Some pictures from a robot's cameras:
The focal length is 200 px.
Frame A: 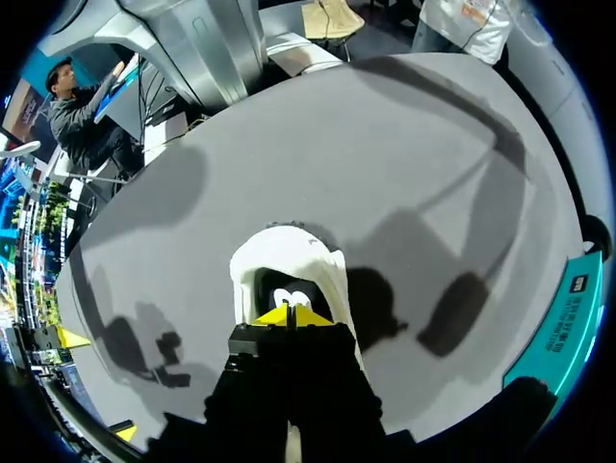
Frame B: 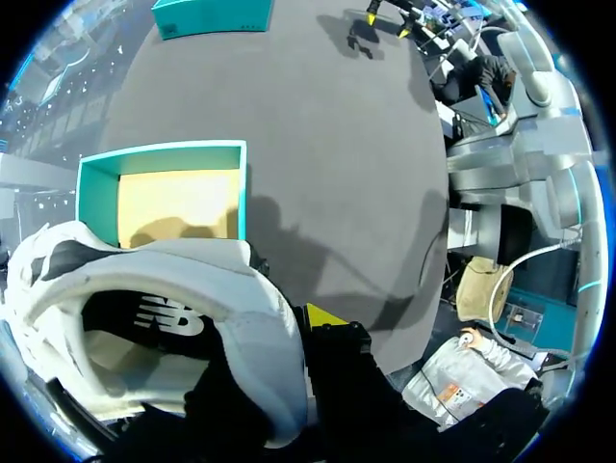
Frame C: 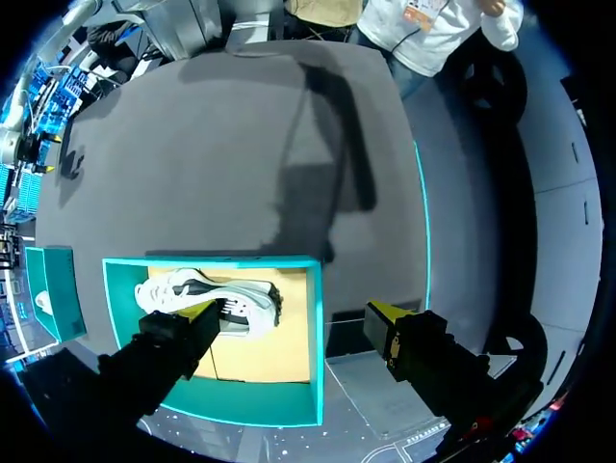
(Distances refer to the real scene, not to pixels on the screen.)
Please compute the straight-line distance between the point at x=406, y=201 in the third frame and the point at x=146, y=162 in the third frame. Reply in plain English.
Between the point at x=406, y=201 in the third frame and the point at x=146, y=162 in the third frame, the distance is 619 mm.
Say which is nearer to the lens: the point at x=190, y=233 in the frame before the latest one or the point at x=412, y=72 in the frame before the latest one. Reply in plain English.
Of the point at x=190, y=233 in the frame before the latest one and the point at x=412, y=72 in the frame before the latest one, the shallower in depth is the point at x=190, y=233 in the frame before the latest one.
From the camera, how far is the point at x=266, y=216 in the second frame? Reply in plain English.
Seen from the camera, the point at x=266, y=216 in the second frame lies at a depth of 393 mm.
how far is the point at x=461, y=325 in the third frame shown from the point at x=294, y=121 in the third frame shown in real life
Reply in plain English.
The segment joining the point at x=294, y=121 in the third frame shown and the point at x=461, y=325 in the third frame shown has a length of 1924 mm.
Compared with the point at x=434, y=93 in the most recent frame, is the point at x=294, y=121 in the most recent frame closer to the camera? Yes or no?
Yes.
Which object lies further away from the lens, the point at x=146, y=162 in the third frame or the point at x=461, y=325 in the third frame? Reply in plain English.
Of the pair the point at x=146, y=162 in the third frame and the point at x=461, y=325 in the third frame, the one farther out is the point at x=461, y=325 in the third frame.
